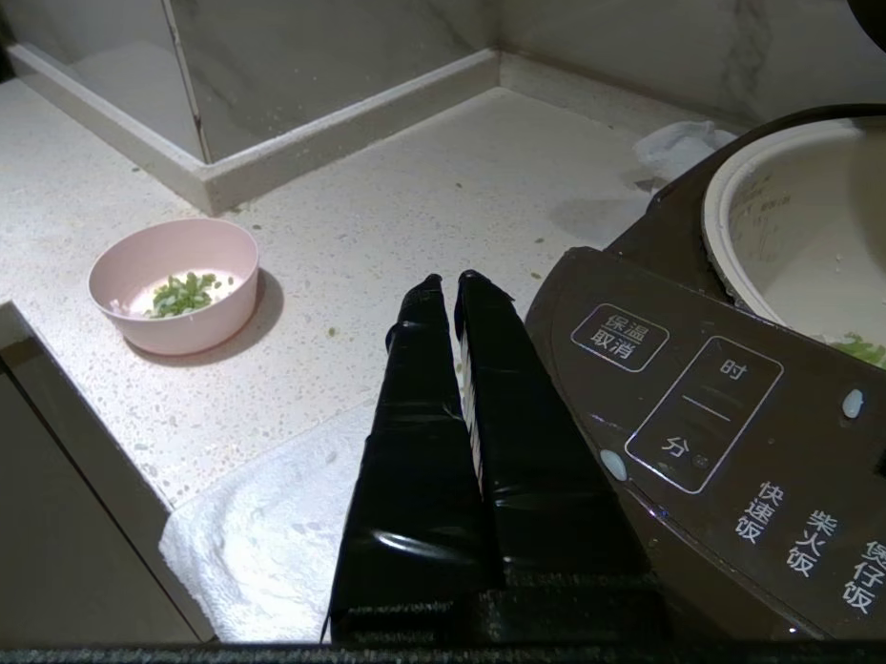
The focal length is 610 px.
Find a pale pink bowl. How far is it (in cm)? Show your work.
Location: (195, 242)
Opposite edges: (89, 286), (257, 286)
Apparent span = 257 - 89 = 168 px
Actual span ≈ 12.3 cm
Distance from the camera = focal length × actual span / apparent span = 610 × 12.3 / 168 = 44.7 cm
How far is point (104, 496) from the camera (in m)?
0.676
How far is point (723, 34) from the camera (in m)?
0.566
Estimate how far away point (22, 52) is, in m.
0.744
